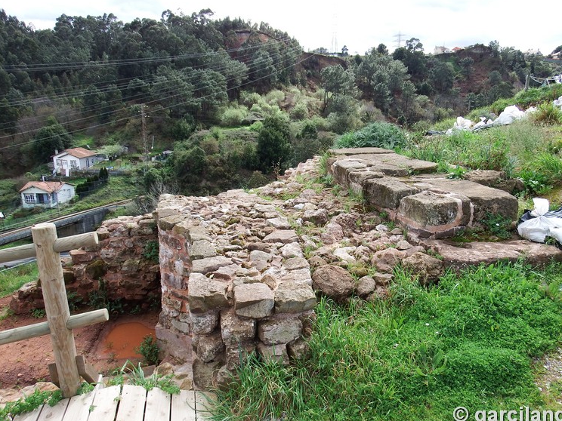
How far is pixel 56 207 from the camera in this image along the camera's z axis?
55.7 ft

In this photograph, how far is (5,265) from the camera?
47.5 ft

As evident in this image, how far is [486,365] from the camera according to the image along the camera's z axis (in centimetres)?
208

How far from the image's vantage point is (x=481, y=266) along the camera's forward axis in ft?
9.24

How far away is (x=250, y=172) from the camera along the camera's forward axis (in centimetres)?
2018

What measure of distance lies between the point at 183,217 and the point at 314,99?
3194 cm

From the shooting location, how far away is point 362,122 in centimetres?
2682

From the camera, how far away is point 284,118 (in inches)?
1063

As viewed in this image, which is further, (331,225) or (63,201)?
(63,201)

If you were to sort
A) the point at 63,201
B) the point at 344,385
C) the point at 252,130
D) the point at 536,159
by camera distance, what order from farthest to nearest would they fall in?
the point at 252,130
the point at 63,201
the point at 536,159
the point at 344,385

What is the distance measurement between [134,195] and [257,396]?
61.1 ft

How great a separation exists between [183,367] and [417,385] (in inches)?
95.6

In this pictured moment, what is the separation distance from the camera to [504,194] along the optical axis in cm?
343

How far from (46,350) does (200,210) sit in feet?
12.0

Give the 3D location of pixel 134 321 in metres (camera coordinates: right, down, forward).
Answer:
(-2.64, 2.01, 6.59)

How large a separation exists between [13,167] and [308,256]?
24675 millimetres

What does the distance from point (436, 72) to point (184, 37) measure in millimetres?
25958

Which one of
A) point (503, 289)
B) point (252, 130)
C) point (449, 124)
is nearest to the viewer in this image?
point (503, 289)

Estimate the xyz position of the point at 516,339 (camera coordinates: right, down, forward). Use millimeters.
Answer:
(1454, 800, 2248)

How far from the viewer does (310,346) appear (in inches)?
93.2

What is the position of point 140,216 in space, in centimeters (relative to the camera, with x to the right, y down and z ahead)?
(-259, 10, 672)

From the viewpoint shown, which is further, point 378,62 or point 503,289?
point 378,62

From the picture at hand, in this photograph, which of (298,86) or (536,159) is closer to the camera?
(536,159)
